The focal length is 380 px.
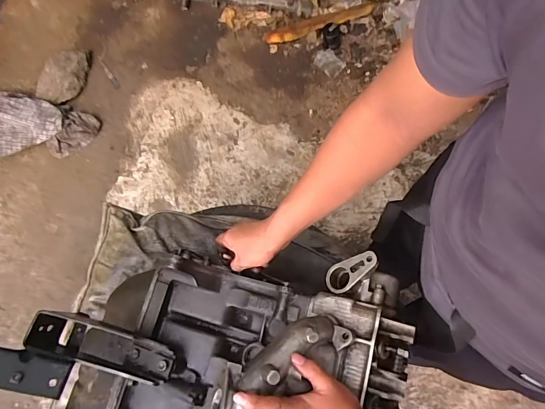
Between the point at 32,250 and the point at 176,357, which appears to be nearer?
the point at 176,357

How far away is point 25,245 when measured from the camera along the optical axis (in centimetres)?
128.0

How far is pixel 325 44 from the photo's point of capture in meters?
1.44

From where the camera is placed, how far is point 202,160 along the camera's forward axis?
1.38 metres

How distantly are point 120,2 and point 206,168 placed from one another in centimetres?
80.6

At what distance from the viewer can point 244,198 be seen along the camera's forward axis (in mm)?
1335

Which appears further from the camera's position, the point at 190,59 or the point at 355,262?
the point at 190,59

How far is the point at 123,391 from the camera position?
0.53 m

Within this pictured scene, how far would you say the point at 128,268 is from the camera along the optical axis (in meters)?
0.71

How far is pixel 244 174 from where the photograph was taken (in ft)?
4.47

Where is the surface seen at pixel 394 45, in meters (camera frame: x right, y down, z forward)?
(0.445, -0.580, 1.375)

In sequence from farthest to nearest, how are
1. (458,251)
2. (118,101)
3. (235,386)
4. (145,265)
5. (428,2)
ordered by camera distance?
(118,101)
(145,265)
(235,386)
(458,251)
(428,2)

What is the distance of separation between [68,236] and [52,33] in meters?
0.83

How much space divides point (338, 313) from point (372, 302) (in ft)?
0.17

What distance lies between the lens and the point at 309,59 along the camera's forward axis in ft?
4.76

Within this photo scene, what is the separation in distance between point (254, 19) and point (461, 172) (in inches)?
52.36

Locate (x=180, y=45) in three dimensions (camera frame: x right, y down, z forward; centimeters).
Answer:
(-35.7, -61.9, 146.8)

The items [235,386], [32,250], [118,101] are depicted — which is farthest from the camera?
[118,101]

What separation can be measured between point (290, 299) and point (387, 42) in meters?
1.22

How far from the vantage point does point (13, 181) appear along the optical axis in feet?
4.36

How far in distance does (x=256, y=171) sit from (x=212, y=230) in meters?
0.64

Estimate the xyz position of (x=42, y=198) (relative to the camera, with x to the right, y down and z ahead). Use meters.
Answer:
(-0.805, -0.022, 1.319)

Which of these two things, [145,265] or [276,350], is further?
[145,265]
